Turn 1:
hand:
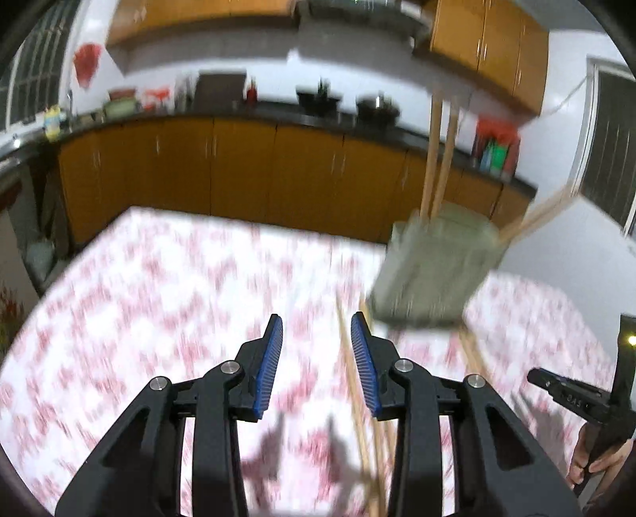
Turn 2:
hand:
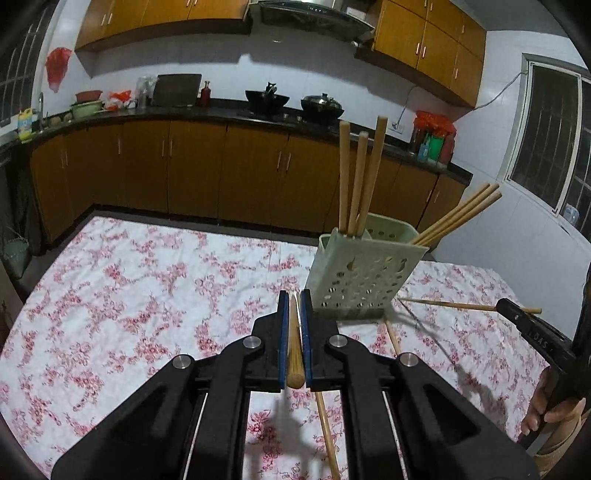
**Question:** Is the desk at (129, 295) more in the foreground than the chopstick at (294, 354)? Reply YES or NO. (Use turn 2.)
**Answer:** NO

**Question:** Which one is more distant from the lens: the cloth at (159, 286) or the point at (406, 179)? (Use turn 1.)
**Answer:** The point at (406, 179)

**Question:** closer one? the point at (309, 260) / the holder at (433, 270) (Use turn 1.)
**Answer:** The holder at (433, 270)

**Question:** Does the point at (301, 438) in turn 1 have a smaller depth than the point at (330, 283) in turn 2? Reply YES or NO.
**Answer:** YES

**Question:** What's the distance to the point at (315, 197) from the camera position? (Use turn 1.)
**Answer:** 57.4 in

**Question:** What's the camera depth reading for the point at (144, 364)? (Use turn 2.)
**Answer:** 7.3 in

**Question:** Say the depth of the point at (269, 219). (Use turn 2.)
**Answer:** 62.8 in

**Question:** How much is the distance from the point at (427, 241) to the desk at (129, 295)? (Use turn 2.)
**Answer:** 16.1 in

